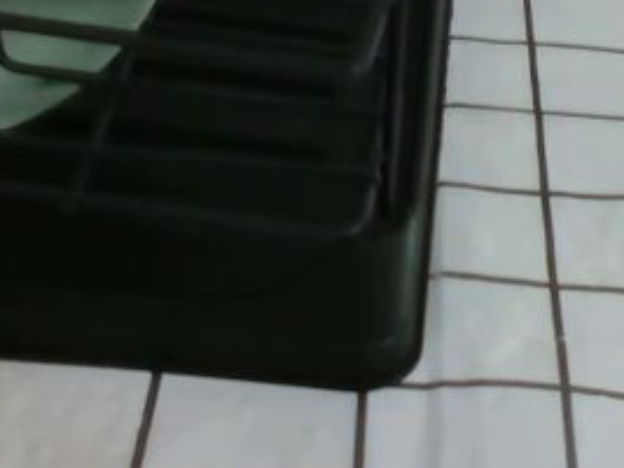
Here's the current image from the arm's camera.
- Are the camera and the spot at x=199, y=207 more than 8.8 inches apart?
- Yes.
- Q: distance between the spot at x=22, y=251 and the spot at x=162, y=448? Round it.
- 2 inches or so.
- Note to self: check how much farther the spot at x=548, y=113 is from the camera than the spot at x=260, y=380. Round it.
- Depth difference is 4 inches.
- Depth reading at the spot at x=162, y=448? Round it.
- Roughly 14 inches.
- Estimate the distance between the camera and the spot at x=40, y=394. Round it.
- 14 inches, roughly.
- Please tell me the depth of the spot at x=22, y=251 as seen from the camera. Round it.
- Close to 14 inches.
